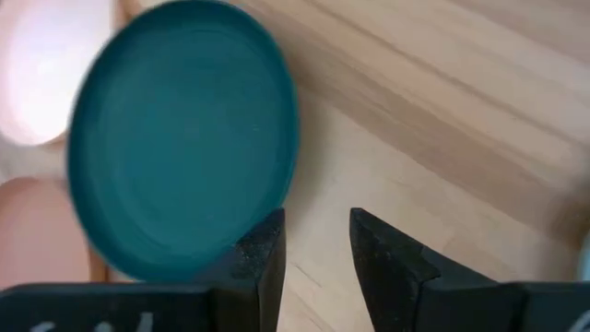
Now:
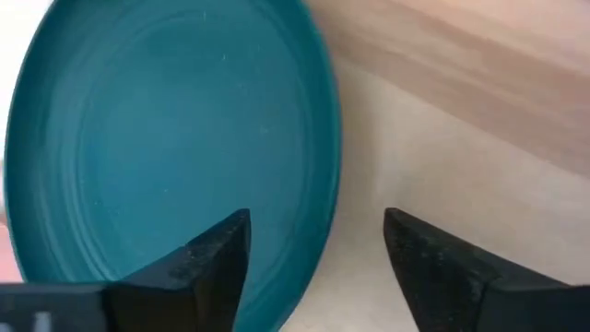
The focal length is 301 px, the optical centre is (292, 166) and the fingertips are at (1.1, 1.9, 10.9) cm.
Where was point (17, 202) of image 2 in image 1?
[77, 177]
